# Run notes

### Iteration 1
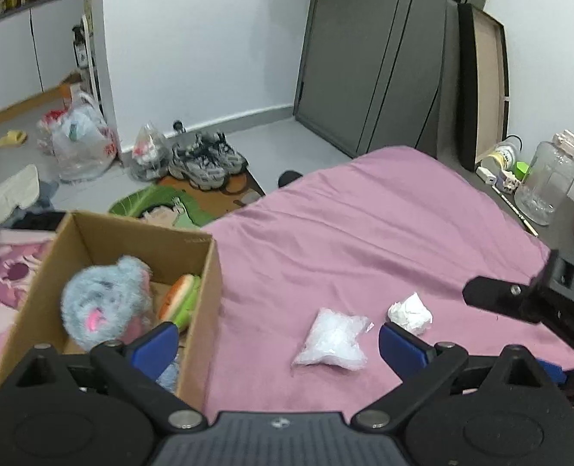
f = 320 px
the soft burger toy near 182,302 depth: 270 mm
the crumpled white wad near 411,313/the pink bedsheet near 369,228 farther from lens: the pink bedsheet
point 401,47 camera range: 1000 mm
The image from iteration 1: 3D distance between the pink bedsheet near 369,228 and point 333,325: 166 mm

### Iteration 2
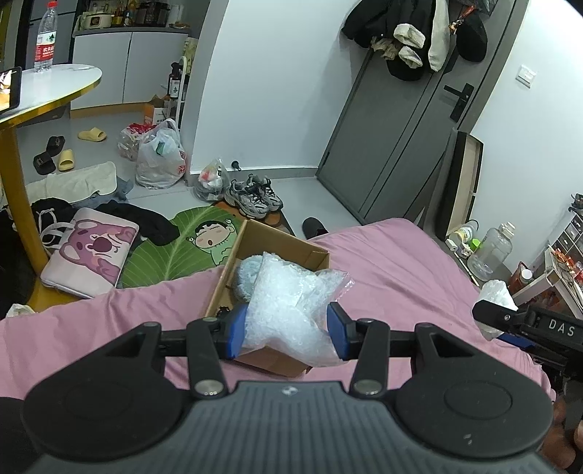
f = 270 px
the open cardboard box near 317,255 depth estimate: 458 mm
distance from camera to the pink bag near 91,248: 761 mm
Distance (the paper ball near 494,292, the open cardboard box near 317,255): 308 mm
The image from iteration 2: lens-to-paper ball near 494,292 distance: 175 mm
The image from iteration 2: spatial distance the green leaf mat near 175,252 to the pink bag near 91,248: 344 mm
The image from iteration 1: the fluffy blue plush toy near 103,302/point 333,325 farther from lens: point 333,325
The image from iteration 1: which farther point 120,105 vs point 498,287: point 120,105
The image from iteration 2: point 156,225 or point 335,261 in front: point 335,261
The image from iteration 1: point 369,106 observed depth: 1247 mm
